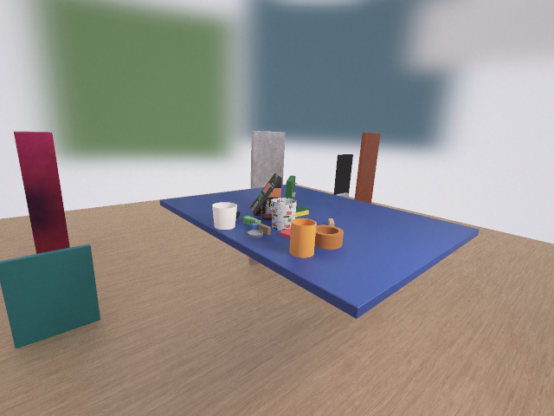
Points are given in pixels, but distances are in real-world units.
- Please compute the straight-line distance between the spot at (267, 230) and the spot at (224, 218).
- 170 mm
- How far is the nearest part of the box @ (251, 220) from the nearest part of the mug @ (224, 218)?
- 41 mm
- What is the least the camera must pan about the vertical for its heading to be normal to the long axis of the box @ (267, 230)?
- 46°
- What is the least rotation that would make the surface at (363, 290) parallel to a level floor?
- 0°
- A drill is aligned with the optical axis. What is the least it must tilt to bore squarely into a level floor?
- 75°
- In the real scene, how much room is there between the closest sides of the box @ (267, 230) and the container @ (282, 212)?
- 51 mm
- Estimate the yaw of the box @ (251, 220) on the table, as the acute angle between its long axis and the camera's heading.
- 45°
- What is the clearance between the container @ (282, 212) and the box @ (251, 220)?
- 42 mm
